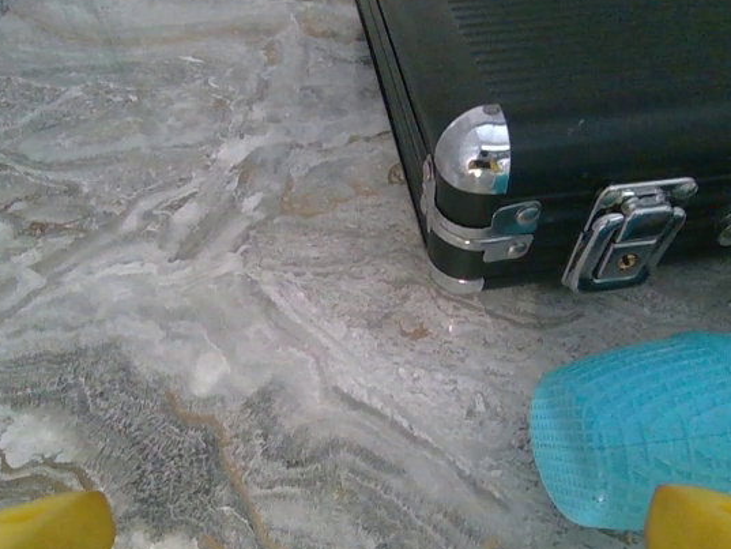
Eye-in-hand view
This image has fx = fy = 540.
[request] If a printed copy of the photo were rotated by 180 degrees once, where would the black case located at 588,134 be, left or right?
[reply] left
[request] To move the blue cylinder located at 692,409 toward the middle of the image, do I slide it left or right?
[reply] left
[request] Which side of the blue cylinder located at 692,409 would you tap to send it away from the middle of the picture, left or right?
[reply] left
